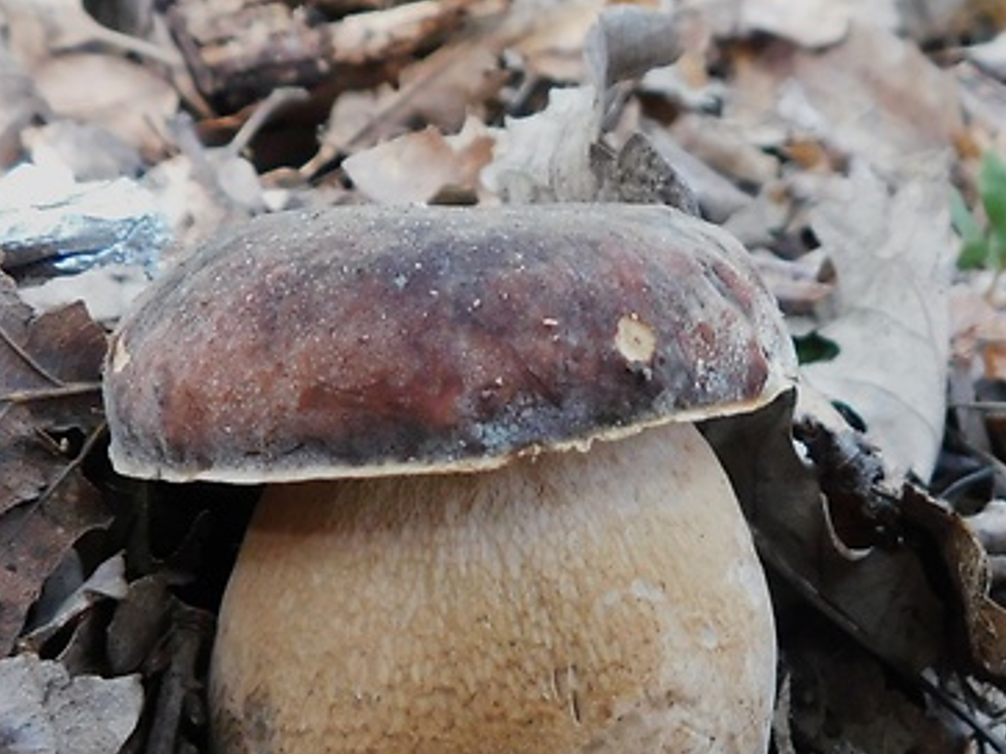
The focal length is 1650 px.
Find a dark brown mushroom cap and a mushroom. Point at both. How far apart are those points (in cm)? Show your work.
Dark brown mushroom cap: at (433, 339), depth ≈ 18.6 cm
Mushroom: at (478, 550), depth ≈ 21.1 cm
Gap across the image ≈ 2.4 cm
Depth gap = 21.1 − 18.6 = 2.5 cm
Distance = √(gap across the image² + depth gap²) = √(2.4² + 2.5²) = 3.5 cm
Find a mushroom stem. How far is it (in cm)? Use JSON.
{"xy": [505, 686], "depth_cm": 20.9}
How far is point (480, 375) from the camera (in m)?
0.19
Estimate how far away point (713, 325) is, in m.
0.20
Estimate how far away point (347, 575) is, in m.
0.21
